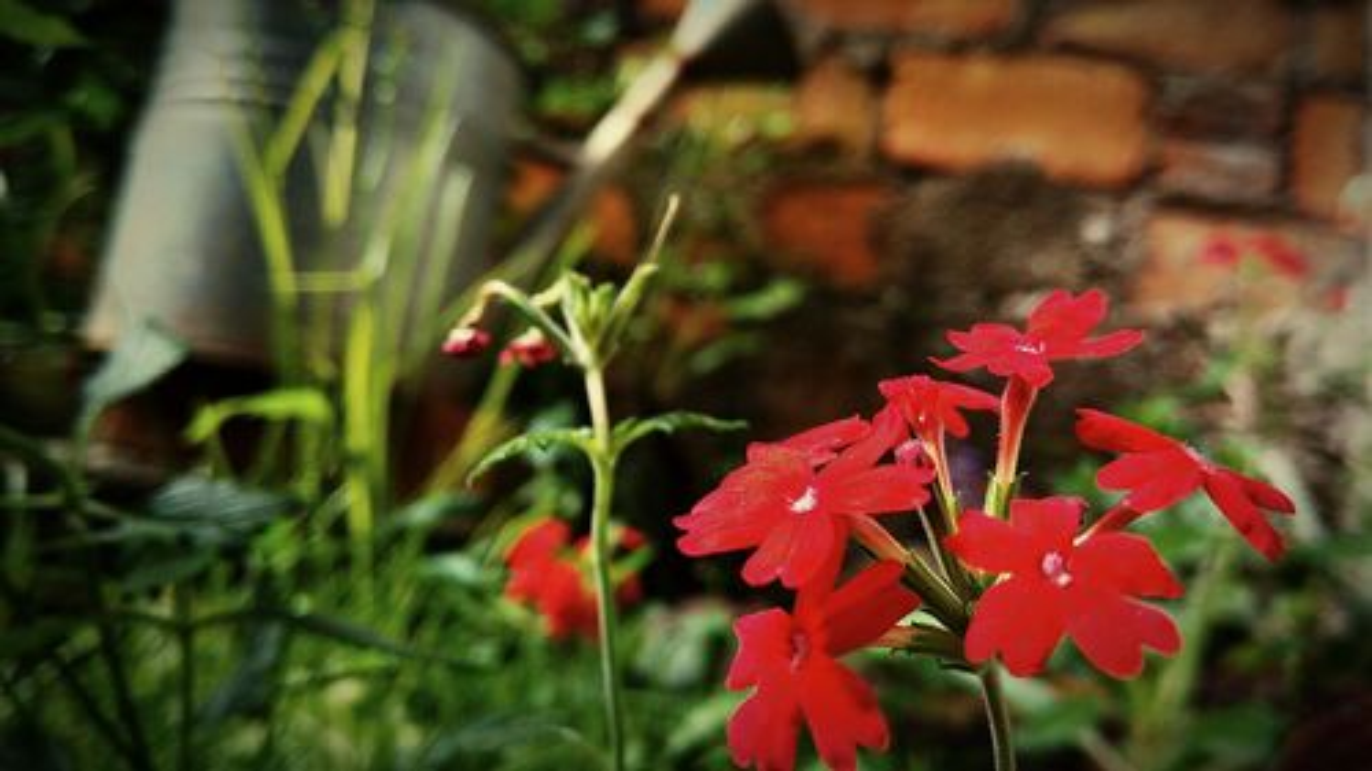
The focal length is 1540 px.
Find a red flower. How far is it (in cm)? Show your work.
Position in the image: (799, 506)
Edges: (679, 547), (928, 470)
Size in the image = sqrt((928 - 679)^2 + (547 - 470)^2) = 261 px
Actual size ≈ 2.2 cm
Distance from the camera = focal length * actual size / size in the image = 1540 * 2.2 / 261 = 13.0 cm
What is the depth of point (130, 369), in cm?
20.9
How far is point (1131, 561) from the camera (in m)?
0.122
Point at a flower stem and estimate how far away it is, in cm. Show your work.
Position in the image: (602, 558)
Edges: (594, 366), (616, 769)
Size in the image = sqrt((616 - 594)^2 + (769 - 366)^2) = 404 px
Actual size ≈ 4.2 cm
Distance from the camera = focal length * actual size / size in the image = 1540 * 4.2 / 404 = 16.0 cm
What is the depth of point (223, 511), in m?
0.199
